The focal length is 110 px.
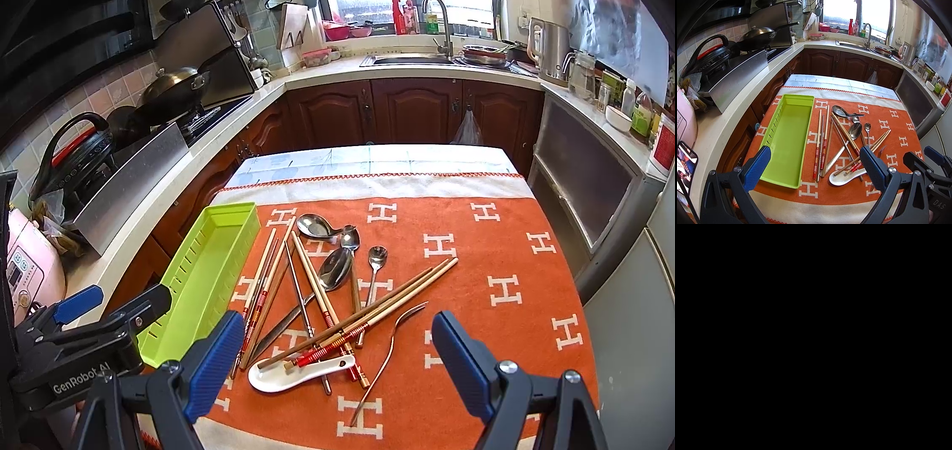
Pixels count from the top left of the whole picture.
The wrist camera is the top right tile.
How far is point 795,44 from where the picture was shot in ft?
2.832

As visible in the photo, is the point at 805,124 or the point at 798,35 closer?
the point at 805,124

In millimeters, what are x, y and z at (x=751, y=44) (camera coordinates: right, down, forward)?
(-423, -481, 504)

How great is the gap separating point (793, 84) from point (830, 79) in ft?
0.708

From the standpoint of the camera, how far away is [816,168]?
0.828 ft

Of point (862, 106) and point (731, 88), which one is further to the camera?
point (862, 106)

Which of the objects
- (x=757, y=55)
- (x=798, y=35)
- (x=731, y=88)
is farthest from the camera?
(x=798, y=35)

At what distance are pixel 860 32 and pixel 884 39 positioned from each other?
1.334 ft

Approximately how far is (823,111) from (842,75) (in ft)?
2.683

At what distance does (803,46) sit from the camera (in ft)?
2.712

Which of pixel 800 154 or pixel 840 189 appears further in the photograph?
pixel 800 154

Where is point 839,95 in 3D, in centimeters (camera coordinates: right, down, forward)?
(11.7, -9.3, 46.3)

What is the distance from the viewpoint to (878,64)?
2.826 ft

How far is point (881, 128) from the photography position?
0.341 metres

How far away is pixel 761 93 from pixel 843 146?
39.0cm

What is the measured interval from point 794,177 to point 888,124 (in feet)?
1.281

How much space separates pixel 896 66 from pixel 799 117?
1185 millimetres

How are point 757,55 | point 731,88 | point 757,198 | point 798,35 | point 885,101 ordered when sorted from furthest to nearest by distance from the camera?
1. point 798,35
2. point 885,101
3. point 757,55
4. point 731,88
5. point 757,198

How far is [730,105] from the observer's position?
277mm

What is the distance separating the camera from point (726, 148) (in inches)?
9.48

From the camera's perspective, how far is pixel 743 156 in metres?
0.329

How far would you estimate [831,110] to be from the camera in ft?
1.294

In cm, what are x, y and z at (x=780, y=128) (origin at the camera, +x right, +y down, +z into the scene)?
(-11.0, 4.1, 33.7)
